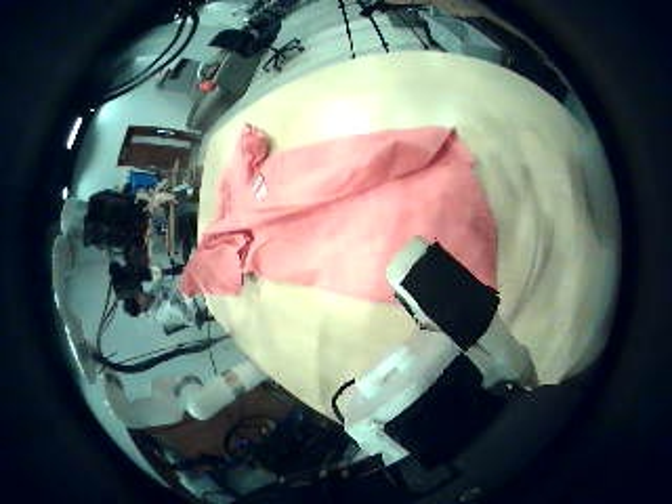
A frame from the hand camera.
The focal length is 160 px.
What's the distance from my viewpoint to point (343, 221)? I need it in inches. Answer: It's about 7.5 inches away.
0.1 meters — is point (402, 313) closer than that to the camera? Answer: nope
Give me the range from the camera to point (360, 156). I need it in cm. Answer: It's about 12.8 centimeters away.
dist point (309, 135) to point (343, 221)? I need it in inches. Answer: About 6.2 inches apart.
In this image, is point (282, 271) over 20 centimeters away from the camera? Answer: yep
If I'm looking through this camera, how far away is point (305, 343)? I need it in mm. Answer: 267 millimeters from the camera.
